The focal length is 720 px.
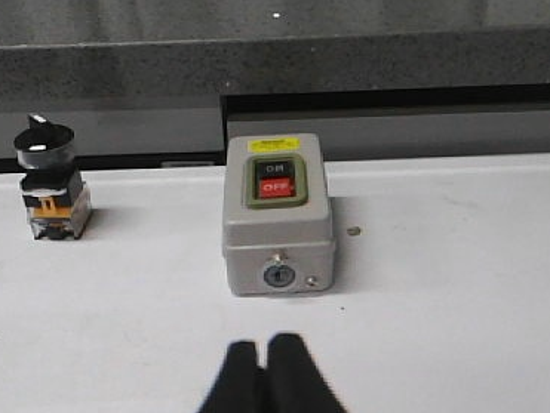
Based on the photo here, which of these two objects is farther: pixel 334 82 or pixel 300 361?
pixel 334 82

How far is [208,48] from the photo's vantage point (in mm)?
453

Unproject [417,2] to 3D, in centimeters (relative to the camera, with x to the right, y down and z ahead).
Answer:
(9.7, -14.0, 49.5)

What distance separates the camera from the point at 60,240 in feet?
1.437

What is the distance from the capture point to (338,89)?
1.518 ft

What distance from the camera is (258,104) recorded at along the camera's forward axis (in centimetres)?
49.8

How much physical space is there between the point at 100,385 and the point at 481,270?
0.203 m

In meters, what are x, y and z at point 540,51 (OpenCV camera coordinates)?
(0.162, -0.095, 0.445)

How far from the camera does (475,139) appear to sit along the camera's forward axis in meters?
0.496

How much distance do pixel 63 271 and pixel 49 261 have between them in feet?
0.049

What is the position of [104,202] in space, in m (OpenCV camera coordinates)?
(-0.111, -0.003, 0.474)

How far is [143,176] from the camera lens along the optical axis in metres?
0.499

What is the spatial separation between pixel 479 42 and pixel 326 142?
4.74 inches

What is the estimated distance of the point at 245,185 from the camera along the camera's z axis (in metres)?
0.385

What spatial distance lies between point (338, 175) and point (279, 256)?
0.134 metres

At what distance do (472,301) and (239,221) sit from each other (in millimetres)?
124

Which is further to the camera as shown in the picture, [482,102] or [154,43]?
[482,102]

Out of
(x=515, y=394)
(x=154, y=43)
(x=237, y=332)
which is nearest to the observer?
(x=515, y=394)

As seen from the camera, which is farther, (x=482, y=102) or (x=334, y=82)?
(x=482, y=102)

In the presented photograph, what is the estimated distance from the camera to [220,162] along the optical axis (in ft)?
1.679

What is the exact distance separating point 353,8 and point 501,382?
0.275 metres

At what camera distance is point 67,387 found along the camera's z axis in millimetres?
333

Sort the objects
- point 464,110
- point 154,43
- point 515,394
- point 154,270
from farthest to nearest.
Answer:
point 464,110 → point 154,43 → point 154,270 → point 515,394
